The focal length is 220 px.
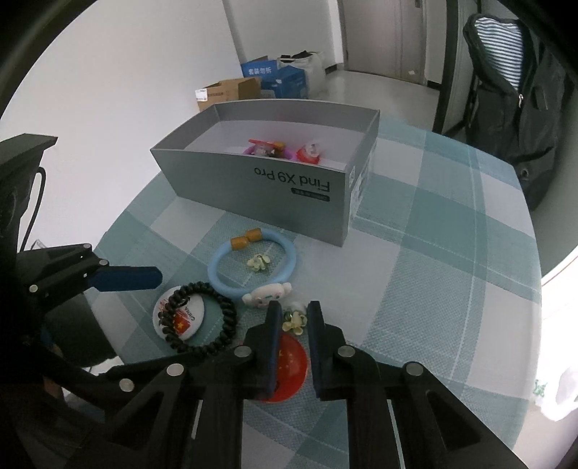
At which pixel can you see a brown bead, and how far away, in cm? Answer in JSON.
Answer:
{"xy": [244, 241], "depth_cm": 15.5}

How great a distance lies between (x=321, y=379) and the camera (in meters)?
0.066

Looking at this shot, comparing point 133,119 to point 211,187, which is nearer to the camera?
point 211,187

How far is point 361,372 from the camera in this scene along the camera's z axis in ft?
0.213

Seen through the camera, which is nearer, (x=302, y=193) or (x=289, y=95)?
(x=302, y=193)

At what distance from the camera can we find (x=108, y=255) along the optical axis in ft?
0.593

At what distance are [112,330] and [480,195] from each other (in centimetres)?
35.9

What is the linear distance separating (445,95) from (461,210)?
834 millimetres

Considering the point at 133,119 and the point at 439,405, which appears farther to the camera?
the point at 133,119

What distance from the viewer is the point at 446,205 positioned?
15.8cm

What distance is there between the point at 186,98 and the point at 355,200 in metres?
1.091

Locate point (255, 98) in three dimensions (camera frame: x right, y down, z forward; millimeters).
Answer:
(-175, -682, 822)

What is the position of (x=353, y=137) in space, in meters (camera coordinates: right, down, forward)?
(0.051, -0.098, 0.173)

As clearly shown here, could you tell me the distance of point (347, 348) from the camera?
78mm

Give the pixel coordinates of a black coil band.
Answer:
(202,318)

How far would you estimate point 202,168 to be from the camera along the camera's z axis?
0.148 m

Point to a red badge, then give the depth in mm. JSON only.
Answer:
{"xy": [289, 368], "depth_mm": 103}

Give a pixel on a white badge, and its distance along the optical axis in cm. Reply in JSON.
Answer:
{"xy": [178, 318], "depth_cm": 12.8}

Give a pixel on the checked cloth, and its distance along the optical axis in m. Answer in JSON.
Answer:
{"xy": [434, 288], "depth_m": 0.123}

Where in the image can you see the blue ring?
(253, 266)

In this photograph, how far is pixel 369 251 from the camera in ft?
0.476

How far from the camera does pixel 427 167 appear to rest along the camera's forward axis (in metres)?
0.188

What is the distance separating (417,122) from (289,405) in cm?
143.7
